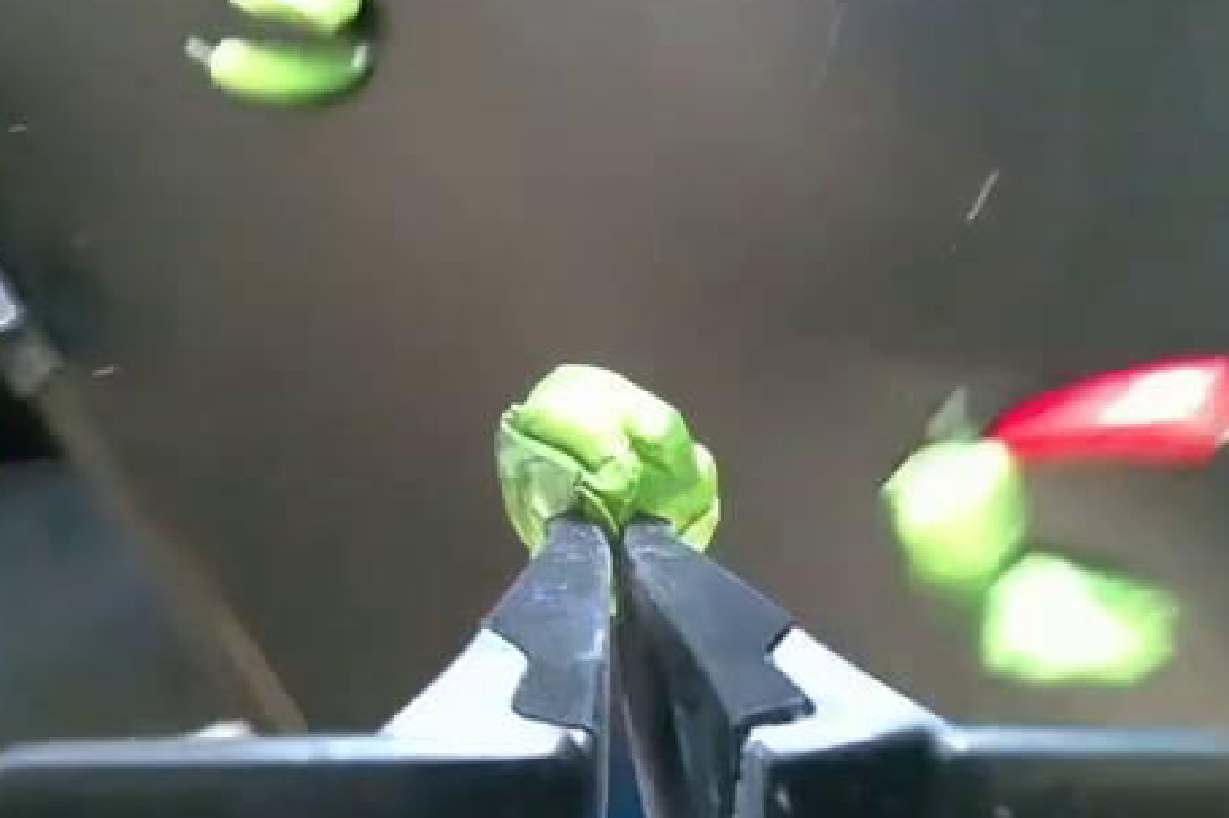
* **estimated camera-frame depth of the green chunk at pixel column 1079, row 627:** 0.226 m
